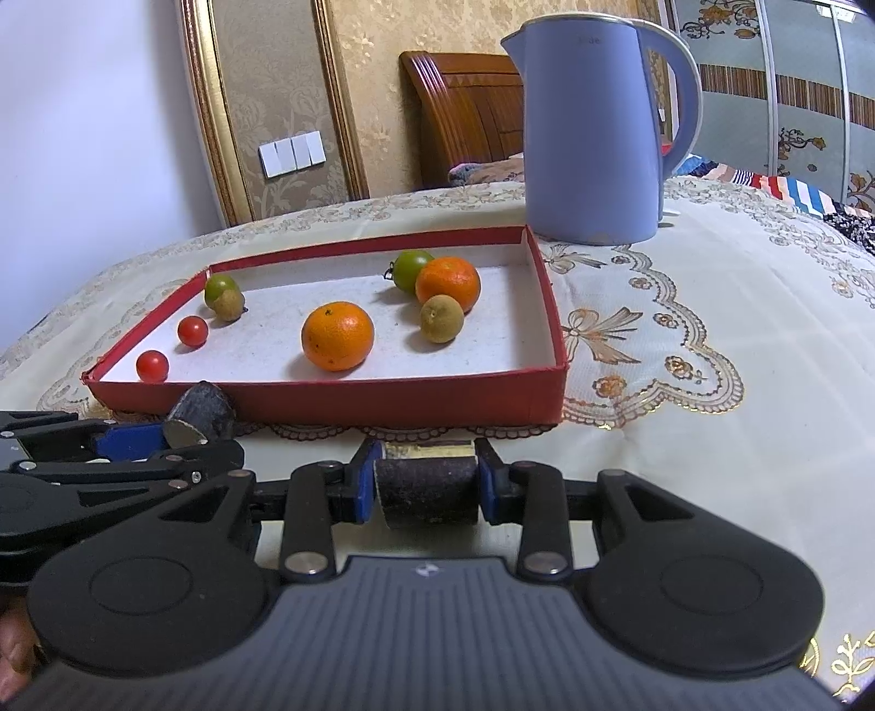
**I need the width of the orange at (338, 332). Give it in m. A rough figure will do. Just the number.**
0.04

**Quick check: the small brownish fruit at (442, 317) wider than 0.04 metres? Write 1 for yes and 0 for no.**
0

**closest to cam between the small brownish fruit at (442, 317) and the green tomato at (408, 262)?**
small brownish fruit

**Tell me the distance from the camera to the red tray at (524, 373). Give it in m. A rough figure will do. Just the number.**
0.16

